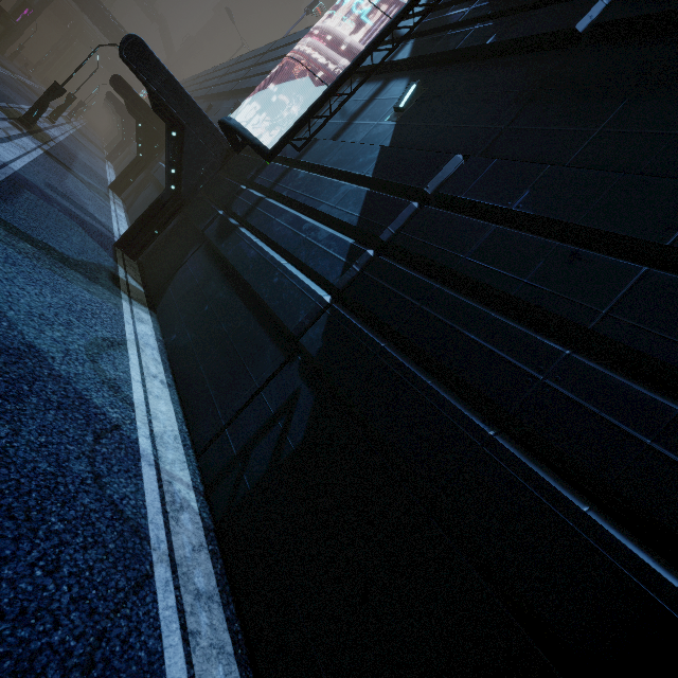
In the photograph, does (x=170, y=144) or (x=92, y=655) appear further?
(x=170, y=144)

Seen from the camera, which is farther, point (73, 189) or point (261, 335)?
point (73, 189)

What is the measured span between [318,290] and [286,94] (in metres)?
8.02

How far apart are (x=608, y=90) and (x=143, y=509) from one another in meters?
7.38

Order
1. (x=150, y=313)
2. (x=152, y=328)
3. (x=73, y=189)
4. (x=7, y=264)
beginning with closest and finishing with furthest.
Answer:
(x=7, y=264) < (x=152, y=328) < (x=150, y=313) < (x=73, y=189)

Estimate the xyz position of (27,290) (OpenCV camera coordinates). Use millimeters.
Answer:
(-4817, -744, 5234)

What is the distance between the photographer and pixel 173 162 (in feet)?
34.6

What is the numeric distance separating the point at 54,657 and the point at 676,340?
475 cm

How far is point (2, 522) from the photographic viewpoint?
2564 millimetres

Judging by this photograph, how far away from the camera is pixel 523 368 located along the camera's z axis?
2922 millimetres

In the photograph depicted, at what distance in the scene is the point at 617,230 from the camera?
3084 millimetres

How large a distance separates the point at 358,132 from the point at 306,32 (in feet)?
37.9

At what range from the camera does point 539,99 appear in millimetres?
4848

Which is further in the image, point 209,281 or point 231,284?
point 209,281

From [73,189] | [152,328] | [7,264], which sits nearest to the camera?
[7,264]

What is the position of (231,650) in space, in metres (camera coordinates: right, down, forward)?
(-0.98, 2.85, 3.09)

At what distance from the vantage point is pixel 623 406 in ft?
7.96

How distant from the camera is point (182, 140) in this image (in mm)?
10273

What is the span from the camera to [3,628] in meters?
2.12

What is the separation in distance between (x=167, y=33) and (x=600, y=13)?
10540 centimetres

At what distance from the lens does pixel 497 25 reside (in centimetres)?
611

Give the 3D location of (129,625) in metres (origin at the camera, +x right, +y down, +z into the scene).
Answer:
(-1.63, 2.24, 2.65)

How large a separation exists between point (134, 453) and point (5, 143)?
43.7ft
